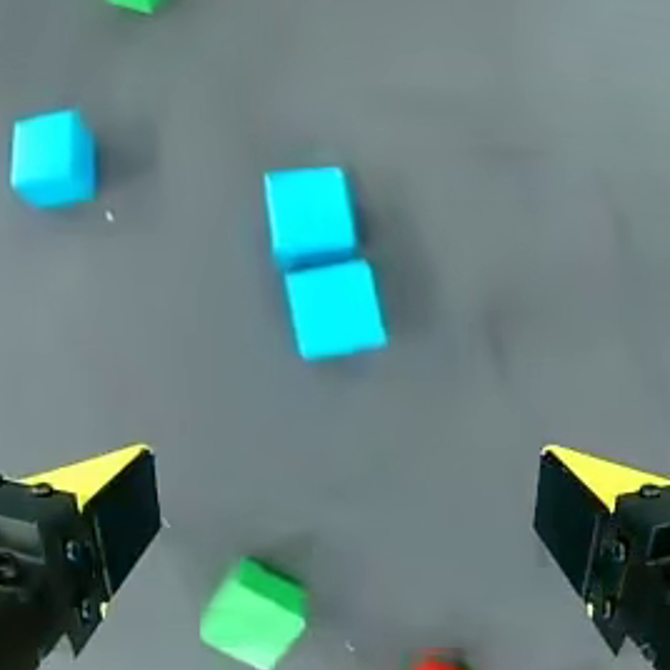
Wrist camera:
If I put my fingers on the right side of the small light-blue cube seen at [53, 143], from the camera's view, are they between the small light-blue cube seen at [53, 143] and the green cube seen at [253, 623]?
yes
From the viewpoint of someone standing in front of the camera but facing away from the lens, on which side, left or right, does the small light-blue cube seen at [53, 143] sit relative to the green cube seen at [253, 623]?
left
